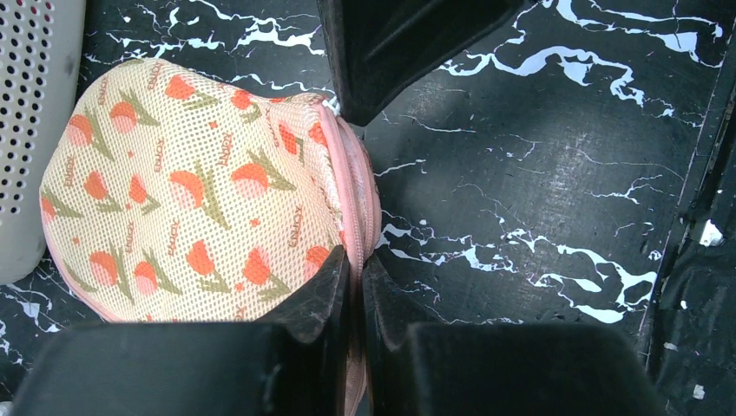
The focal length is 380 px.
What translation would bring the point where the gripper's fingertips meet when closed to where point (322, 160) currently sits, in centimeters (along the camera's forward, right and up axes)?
(0.4, -1.4, 3.9)

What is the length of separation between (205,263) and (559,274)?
8.65 inches

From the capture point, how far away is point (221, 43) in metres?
0.303

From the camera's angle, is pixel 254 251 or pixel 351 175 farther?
pixel 254 251

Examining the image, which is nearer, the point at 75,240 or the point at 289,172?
the point at 289,172

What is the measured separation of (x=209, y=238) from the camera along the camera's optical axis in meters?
0.222

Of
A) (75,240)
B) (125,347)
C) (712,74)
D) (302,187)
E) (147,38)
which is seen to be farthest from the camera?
(147,38)

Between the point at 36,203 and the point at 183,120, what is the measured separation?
169 millimetres

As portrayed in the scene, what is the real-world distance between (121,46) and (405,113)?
0.850 ft

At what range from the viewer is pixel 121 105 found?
0.855 feet

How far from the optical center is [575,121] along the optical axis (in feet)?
0.795

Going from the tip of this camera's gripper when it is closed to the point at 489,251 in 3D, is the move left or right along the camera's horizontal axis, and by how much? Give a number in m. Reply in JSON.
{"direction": "right", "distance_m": 0.087}

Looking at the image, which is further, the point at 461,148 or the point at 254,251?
the point at 461,148

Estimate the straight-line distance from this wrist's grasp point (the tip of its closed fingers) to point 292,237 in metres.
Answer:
0.066

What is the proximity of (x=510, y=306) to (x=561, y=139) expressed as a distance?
0.114 m

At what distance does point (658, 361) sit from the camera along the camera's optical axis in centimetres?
22.5

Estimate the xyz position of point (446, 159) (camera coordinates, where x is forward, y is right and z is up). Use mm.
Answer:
(259, 59, 36)

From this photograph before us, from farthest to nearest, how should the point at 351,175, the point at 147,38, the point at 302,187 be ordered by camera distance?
the point at 147,38
the point at 302,187
the point at 351,175

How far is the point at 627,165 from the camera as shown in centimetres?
23.4

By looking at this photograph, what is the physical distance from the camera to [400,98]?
0.268 metres

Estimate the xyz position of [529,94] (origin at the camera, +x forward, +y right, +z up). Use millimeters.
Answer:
(249, 113, 78)

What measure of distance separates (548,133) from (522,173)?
31 millimetres

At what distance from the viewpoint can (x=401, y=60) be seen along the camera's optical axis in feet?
0.453

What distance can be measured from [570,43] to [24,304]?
484 millimetres

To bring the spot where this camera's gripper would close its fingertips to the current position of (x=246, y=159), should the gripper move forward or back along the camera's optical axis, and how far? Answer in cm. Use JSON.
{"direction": "forward", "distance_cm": 7.4}

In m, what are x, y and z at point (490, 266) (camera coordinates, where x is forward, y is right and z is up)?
(0.248, 0.086, -0.036)

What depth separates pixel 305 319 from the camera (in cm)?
7.9
